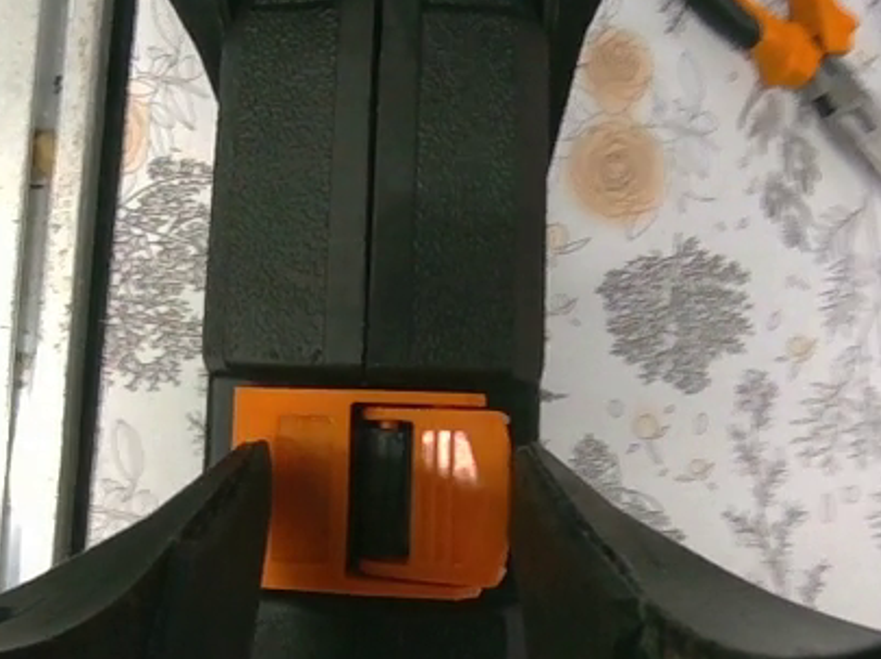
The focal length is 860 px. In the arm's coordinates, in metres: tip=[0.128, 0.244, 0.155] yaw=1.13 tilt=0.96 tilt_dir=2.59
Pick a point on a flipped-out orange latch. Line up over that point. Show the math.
Flipped-out orange latch: pixel (392, 481)
Going straight down, the gripper lands at: (384, 460)
Offset right in the image ≈ 0.002 m
Offset up in the image ≈ -0.004 m
Image right, in the arm's axes = (cos(yaw), sin(yaw)) = (cos(1.13), sin(1.13)) = (0.427, 0.904)
Image up, in the arm's axes = (-sin(yaw), cos(yaw)) = (-0.904, 0.427)
Move = offset right · image right + offset up · image up = 0.002 · (0.427, 0.904) + (-0.004) · (-0.904, 0.427) = (0.004, 0.000) m
Goal = tip + move = (0.128, 0.244) + (0.004, 0.000) = (0.132, 0.244) m
Length of the move = √(0.004² + 0.000²) = 0.004 m
Already lined up (within 0.02 m)? 0.004 < 0.02, so yes
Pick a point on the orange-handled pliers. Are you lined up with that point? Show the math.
Orange-handled pliers: pixel (799, 51)
Going straight down, the gripper lands at: (384, 460)
Offset right in the image ≈ 0.177 m
Offset up in the image ≈ 0.147 m
Image right, in the arm's axes = (cos(yaw), sin(yaw)) = (cos(1.13), sin(1.13)) = (0.427, 0.904)
Image up, in the arm's axes = (-sin(yaw), cos(yaw)) = (-0.904, 0.427)
Move = offset right · image right + offset up · image up = 0.177 · (0.427, 0.904) + 0.147 · (-0.904, 0.427) = (-0.057, 0.223) m
Goal = tip + move = (0.128, 0.244) + (-0.057, 0.223) = (0.071, 0.467) m
Length of the move = √((-0.057)² + 0.223²) = 0.230 m
Lined up (within 0.02 m)? 0.230 ≥ 0.02, so no
